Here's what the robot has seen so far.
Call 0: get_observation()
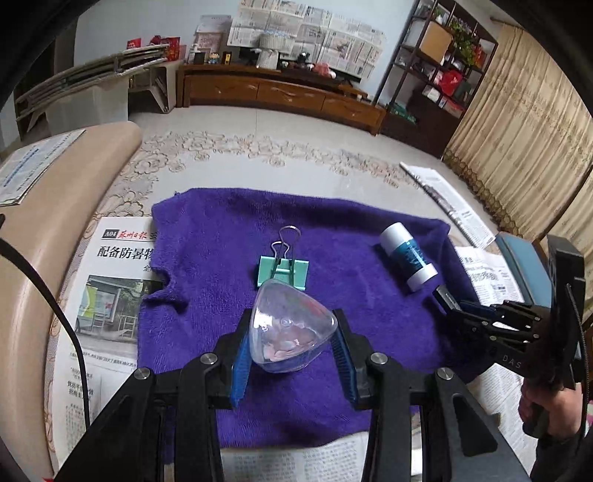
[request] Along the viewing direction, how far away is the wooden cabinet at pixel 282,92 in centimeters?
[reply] 149.8
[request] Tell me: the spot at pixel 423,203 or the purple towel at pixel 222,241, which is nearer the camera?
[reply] purple towel at pixel 222,241
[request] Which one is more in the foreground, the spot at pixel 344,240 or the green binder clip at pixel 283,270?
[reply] green binder clip at pixel 283,270
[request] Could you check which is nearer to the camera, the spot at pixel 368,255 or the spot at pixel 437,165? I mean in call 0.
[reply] spot at pixel 368,255
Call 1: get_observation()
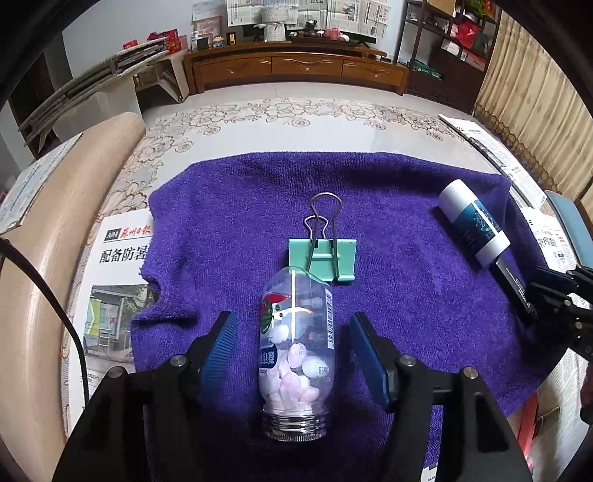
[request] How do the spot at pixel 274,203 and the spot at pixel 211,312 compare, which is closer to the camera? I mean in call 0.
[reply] spot at pixel 211,312
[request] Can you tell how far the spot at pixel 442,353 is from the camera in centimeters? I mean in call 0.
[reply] 19.0
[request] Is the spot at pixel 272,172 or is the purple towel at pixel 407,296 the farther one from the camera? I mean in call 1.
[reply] spot at pixel 272,172
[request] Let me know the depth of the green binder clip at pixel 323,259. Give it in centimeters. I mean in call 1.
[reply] 13.6
